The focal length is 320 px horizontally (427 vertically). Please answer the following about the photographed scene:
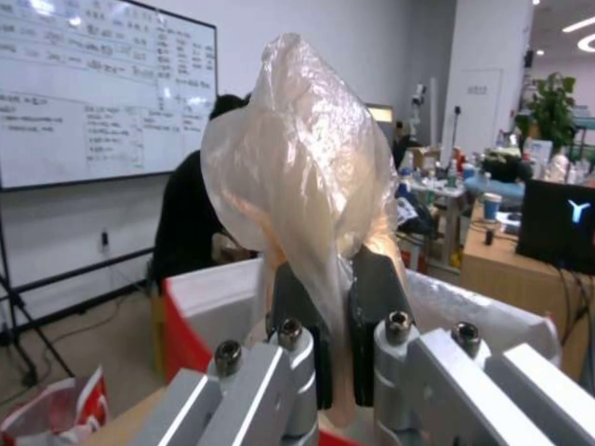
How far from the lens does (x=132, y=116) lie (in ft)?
7.658

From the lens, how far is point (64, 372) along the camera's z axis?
1.835 m

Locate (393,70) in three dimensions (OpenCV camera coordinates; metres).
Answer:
(1.801, -2.128, 5.947)

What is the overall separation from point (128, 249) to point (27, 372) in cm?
97.0

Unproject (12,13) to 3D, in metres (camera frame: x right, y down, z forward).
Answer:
(-1.538, -0.850, 1.754)

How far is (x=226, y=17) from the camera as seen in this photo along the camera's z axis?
2.926 meters

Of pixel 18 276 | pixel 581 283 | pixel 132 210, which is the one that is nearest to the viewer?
pixel 581 283

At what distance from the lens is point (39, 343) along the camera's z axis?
203.4 centimetres

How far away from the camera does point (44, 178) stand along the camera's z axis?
1.956m

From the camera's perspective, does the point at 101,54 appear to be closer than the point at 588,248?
No

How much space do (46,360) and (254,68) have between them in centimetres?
245.6

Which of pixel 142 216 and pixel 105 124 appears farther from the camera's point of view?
pixel 142 216

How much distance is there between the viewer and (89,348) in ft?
6.686

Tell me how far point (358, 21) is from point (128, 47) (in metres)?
3.559

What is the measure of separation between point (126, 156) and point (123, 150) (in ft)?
0.130

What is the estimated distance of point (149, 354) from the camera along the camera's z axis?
2036 millimetres

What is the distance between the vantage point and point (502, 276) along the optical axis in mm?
1282
